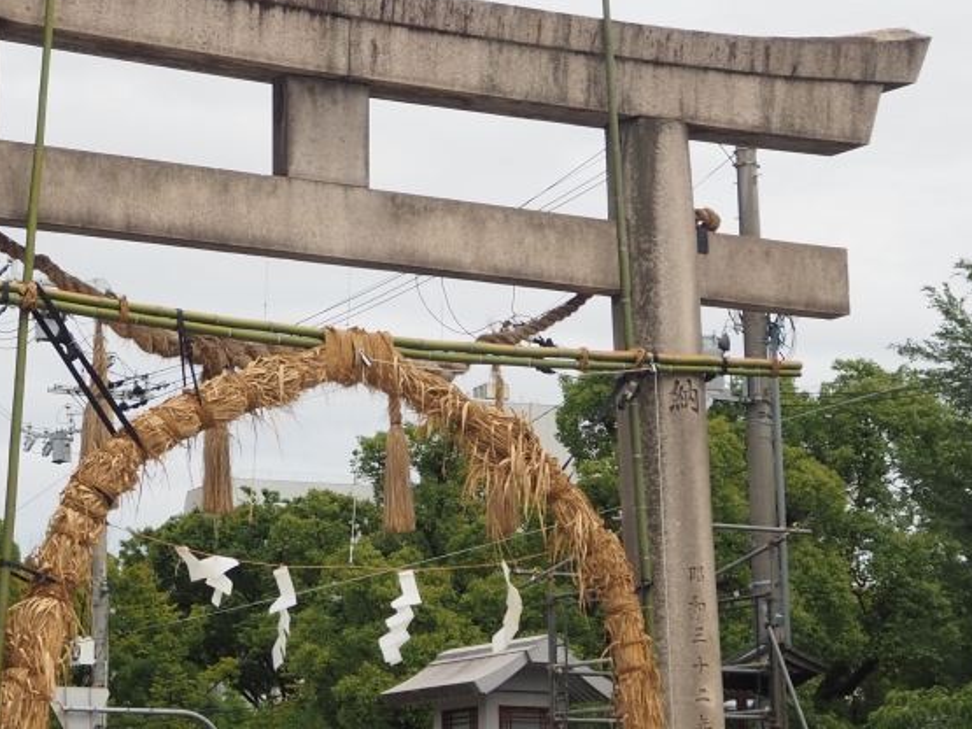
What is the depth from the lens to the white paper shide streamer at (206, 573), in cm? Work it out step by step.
Edges: (175, 547), (239, 563)
Real size across the view ≈ 30.8 cm
Size in the image = sqrt((239 - 175)^2 + (563 - 547)^2) = 66 px
Focal length ≈ 3470 px
Depth = focal length * real size / size in the image = 3470 * 30.8 / 66 = 1619.3 cm
